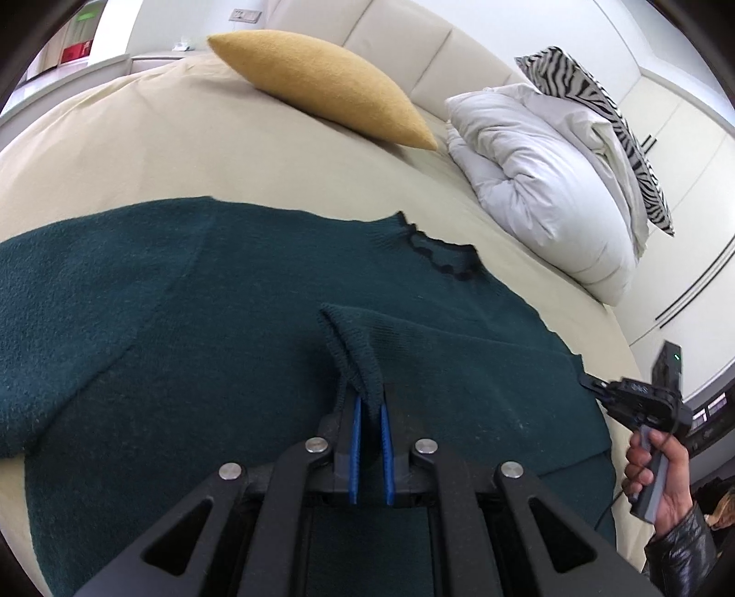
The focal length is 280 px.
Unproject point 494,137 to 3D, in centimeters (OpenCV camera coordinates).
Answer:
(25.6, -35.9, 44.2)

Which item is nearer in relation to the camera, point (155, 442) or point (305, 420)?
point (155, 442)

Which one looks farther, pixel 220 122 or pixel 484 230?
pixel 484 230

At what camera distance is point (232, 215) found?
14.5 cm

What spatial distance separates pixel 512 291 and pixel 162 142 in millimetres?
382

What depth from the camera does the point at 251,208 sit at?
157mm

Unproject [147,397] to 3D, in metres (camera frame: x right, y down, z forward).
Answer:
(-0.080, 0.030, 0.076)

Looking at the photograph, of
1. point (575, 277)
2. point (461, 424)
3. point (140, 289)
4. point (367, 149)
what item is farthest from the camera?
point (575, 277)

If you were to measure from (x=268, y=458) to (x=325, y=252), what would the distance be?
121 millimetres

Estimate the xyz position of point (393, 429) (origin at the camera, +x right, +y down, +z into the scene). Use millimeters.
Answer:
(9, 38, 88)

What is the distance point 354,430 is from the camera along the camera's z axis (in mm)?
86

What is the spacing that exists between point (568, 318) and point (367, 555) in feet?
1.415

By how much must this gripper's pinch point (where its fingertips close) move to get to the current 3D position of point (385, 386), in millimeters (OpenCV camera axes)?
(7, -5, -16)

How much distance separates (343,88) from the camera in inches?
11.82

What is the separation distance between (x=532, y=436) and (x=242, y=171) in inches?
11.65

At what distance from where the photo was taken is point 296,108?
34.3 cm

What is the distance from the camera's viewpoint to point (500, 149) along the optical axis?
1.425ft

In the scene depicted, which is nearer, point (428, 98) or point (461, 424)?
point (461, 424)

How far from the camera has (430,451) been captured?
0.241ft

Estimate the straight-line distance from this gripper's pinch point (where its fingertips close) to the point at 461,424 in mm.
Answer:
61

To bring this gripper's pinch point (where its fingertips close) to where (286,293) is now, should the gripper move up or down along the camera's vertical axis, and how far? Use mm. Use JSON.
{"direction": "up", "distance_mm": 46}

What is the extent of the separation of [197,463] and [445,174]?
57.4cm

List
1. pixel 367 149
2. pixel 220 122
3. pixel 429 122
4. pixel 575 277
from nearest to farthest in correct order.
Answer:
pixel 220 122
pixel 367 149
pixel 575 277
pixel 429 122

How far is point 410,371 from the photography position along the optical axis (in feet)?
0.486

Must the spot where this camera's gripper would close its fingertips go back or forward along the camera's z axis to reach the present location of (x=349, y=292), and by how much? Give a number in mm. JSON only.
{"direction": "forward", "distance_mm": 29}

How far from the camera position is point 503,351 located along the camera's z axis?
0.203 meters

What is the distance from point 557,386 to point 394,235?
0.211 m
